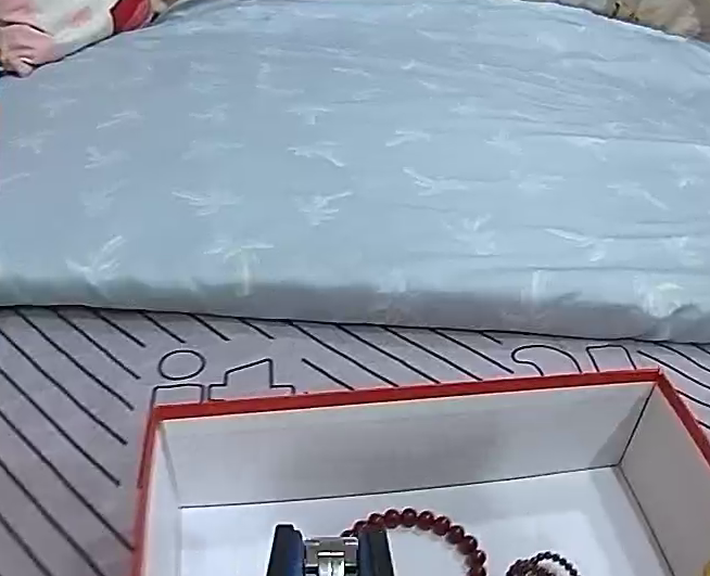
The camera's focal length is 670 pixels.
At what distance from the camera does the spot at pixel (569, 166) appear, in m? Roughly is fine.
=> Roughly 0.56 m.
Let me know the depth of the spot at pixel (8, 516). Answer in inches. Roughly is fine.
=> 11 in, roughly.
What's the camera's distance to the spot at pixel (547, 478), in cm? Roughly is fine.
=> Close to 31 cm.
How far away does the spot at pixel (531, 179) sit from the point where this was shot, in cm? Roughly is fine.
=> The spot at pixel (531, 179) sits about 53 cm away.
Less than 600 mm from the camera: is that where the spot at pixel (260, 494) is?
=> yes
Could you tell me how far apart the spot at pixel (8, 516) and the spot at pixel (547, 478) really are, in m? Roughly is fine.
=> I get 0.26 m.
